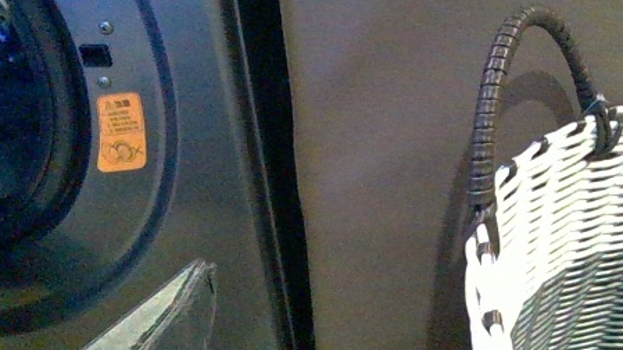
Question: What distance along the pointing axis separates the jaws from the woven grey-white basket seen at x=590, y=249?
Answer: 23.2 centimetres

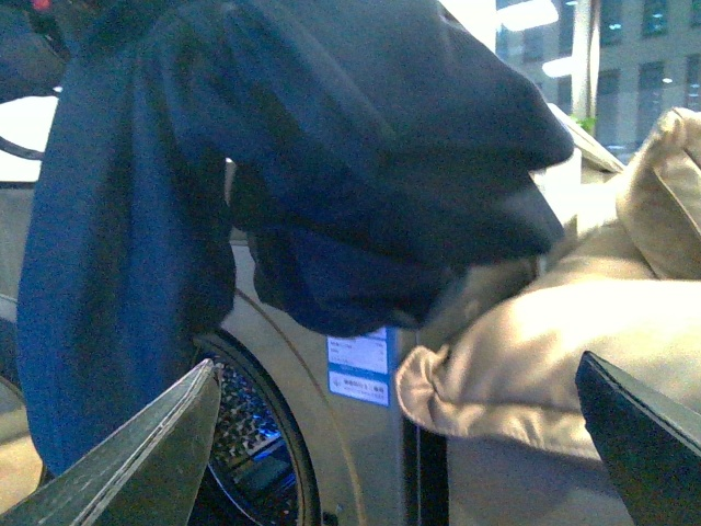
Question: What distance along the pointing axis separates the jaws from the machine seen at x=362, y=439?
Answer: 19.0 centimetres

